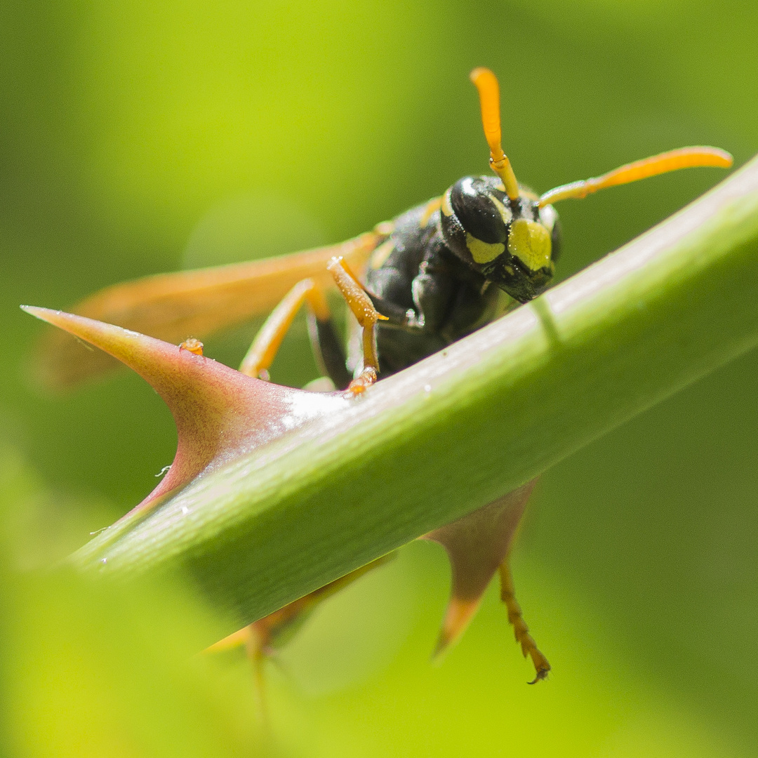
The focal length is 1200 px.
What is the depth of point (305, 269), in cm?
3.6
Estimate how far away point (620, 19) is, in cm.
3.8
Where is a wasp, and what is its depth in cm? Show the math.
Pixel: (391, 318)
Endpoints: (62, 381), (730, 163)
Size in pixels = √((730 - 62)² + (381 - 163)²) = 703 px
True size ≈ 1.9 cm
Distance from the camera = focal length · true size / size in pixels = 1200 · 1.9 / 703 = 3.2 cm
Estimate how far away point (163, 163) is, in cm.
4.6
